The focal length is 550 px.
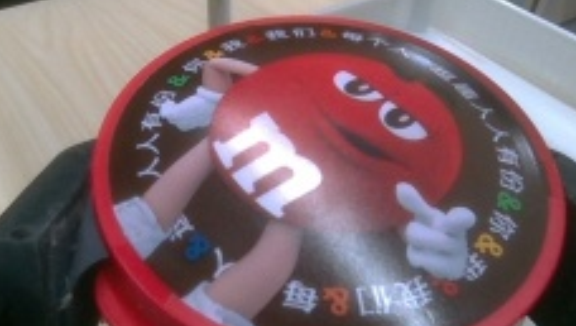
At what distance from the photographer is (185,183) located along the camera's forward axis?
7.7 centimetres

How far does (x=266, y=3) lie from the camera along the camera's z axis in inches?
19.25

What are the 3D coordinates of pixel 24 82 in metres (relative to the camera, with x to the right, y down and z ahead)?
(-0.192, -0.059, 0.383)

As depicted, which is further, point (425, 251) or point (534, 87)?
point (534, 87)

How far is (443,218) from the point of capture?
0.077 meters

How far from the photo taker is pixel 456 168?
8.3 centimetres

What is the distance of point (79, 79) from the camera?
389mm

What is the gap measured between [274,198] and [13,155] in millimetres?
305

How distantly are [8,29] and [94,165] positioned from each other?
422 millimetres

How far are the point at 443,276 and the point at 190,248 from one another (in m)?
0.032

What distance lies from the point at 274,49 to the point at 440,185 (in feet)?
0.122

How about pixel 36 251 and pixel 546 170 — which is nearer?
pixel 36 251

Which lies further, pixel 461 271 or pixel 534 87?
pixel 534 87

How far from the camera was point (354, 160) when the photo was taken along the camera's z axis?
81mm

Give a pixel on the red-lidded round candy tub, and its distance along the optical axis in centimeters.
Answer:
[324, 208], 7.5 centimeters

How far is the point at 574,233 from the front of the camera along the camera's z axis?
0.272 ft

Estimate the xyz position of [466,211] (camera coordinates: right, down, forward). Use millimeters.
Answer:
(24, 6, 78)

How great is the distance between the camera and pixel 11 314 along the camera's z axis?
67 millimetres
